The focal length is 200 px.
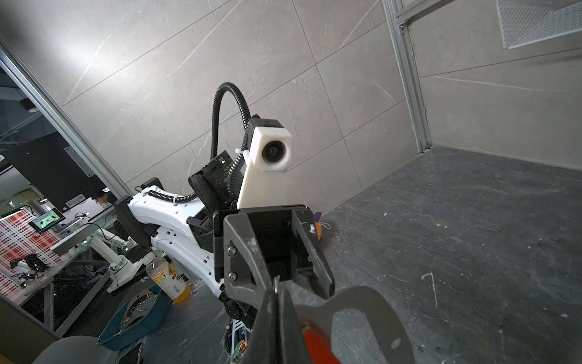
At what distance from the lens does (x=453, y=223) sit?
469mm

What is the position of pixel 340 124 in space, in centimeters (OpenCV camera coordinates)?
(22.8, -19.8, 74.5)

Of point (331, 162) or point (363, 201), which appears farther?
point (331, 162)

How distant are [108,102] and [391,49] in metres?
0.92

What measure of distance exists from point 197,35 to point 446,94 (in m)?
0.79

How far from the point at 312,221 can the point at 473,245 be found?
1.410 feet

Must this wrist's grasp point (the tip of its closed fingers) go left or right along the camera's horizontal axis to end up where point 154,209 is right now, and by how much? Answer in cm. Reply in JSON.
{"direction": "left", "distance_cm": 23.1}

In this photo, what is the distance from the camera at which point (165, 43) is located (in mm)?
590

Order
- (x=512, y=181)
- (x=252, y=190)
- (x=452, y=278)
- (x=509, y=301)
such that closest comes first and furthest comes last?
(x=252, y=190)
(x=509, y=301)
(x=452, y=278)
(x=512, y=181)

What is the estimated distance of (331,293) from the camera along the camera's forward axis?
135mm

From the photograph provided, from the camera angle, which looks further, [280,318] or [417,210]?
[417,210]

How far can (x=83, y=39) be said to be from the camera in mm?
557

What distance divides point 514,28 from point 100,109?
982mm

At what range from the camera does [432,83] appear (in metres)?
0.68

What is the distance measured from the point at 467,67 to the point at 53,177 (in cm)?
130.5

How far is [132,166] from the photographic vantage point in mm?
666

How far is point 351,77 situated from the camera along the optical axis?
2.315 feet

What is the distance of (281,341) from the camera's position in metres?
0.07

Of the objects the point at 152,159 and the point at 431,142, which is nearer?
the point at 152,159

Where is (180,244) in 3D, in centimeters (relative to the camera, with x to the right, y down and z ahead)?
(-21.9, 13.1, 45.8)

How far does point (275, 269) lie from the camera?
7.89 inches

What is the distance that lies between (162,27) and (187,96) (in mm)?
178

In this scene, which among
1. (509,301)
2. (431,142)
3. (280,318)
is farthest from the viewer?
(431,142)

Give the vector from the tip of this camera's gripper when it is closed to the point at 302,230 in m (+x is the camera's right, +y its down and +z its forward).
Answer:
(0.022, -0.011, 0.084)

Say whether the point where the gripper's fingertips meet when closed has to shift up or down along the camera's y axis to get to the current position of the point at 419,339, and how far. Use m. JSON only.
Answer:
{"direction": "down", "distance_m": 0.193}

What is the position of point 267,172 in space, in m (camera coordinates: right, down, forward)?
(-0.010, -0.008, 0.194)

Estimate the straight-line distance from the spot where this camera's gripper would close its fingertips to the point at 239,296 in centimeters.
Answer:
8.5
